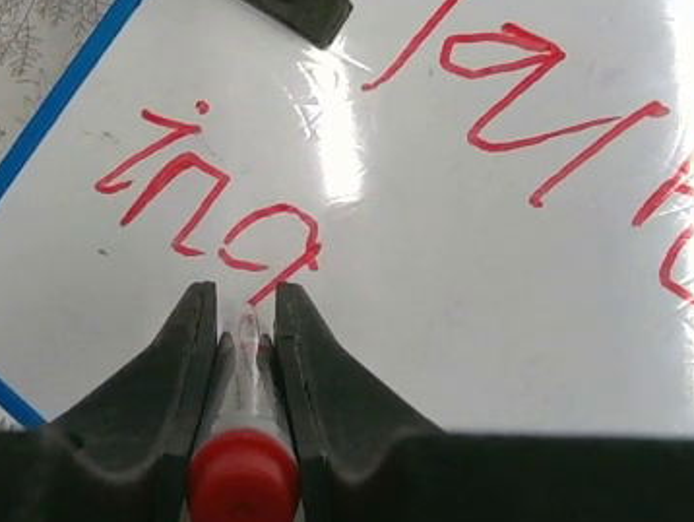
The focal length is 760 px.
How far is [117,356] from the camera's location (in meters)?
0.201

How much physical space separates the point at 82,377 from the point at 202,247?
49 mm

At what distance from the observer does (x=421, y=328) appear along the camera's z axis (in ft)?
0.644

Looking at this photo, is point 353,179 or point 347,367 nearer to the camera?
point 347,367

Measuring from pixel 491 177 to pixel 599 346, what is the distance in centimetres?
4.9

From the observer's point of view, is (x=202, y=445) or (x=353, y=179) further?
(x=353, y=179)

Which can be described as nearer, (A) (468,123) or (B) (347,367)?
(B) (347,367)

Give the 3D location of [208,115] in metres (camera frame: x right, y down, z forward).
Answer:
(-0.036, -0.038, 0.192)

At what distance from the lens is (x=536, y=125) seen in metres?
0.186

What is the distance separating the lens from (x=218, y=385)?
9.8cm

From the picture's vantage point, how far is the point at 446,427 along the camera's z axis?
7.82 inches

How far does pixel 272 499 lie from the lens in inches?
2.71

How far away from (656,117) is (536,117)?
0.027 metres

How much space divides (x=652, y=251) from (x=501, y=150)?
4.2 cm

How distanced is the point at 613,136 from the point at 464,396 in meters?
0.072

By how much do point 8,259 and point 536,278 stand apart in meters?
0.138

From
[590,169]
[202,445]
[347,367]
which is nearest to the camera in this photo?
[202,445]

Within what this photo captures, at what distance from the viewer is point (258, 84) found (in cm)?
19.1

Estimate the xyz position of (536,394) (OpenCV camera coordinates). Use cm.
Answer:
(4.6, 3.2, 19.7)

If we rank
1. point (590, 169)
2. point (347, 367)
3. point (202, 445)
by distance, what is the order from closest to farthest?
1. point (202, 445)
2. point (347, 367)
3. point (590, 169)

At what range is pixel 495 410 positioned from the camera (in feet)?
0.649

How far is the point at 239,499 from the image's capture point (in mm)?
69

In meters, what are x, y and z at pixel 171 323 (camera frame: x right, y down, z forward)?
(-0.029, 0.010, 0.122)
